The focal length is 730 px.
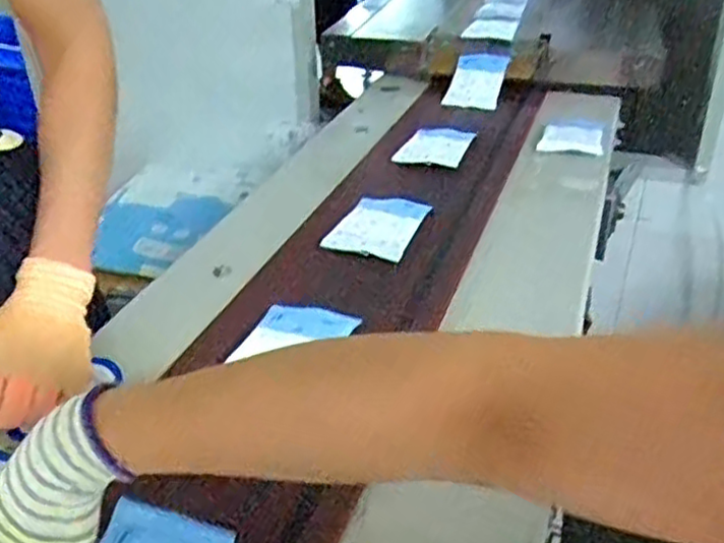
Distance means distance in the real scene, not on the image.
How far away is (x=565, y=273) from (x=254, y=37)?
0.743m

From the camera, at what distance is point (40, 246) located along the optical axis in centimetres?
59.9

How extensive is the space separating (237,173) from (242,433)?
45.90 inches

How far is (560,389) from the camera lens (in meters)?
0.299

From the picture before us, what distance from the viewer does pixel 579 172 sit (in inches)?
39.67

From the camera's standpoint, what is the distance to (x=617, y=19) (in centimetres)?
129.8

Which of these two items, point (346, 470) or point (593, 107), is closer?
point (346, 470)

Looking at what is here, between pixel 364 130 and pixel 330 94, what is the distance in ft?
6.140

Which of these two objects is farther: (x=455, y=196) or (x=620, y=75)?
(x=620, y=75)

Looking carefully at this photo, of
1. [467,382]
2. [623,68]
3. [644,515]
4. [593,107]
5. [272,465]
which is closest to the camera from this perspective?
[644,515]

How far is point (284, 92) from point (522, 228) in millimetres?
585

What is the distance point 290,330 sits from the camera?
0.638 meters

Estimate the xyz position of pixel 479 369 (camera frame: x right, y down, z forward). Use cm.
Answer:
(5.2, 4.3, 32.1)

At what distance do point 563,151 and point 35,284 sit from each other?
2.292 ft

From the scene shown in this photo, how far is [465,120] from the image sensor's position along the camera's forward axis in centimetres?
118.7

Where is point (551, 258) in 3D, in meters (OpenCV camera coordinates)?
(0.291, -0.020, 1.119)

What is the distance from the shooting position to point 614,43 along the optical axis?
1378 millimetres

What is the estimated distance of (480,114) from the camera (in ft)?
3.846

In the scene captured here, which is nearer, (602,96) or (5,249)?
(5,249)

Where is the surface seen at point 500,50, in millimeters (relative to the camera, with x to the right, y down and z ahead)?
(221, -352, 1160)

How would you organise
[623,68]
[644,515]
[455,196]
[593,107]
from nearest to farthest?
1. [644,515]
2. [455,196]
3. [593,107]
4. [623,68]

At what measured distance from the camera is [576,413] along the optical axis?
0.972 ft

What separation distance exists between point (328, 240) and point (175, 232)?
1.788 feet
